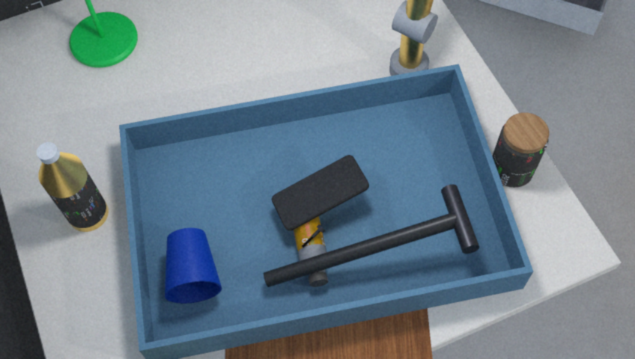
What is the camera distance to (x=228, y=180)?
133.3cm

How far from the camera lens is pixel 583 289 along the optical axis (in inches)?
86.35

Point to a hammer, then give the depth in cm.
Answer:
[387, 241], 118.0 cm

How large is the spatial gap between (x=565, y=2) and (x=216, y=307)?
5.596 ft

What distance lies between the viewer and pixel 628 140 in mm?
2425

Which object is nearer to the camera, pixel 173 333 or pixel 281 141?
pixel 173 333

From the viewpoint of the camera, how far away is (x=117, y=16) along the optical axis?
1.497 metres

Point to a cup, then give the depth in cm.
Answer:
[190,268], 116.6 cm

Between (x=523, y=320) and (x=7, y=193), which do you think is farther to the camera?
(x=523, y=320)

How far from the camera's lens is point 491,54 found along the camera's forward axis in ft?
8.531

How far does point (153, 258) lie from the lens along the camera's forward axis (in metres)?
1.267

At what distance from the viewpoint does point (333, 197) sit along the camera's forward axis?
4.055 ft

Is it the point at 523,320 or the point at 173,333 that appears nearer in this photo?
the point at 173,333

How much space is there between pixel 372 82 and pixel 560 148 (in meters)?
1.274

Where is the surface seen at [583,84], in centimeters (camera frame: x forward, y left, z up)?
(253.0, -87.9, 31.3)

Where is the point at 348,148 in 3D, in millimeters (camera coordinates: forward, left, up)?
(1358, -55, 55)

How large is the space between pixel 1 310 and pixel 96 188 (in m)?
0.252

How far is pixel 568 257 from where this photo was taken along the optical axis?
1.251 m

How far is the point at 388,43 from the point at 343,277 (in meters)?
0.487
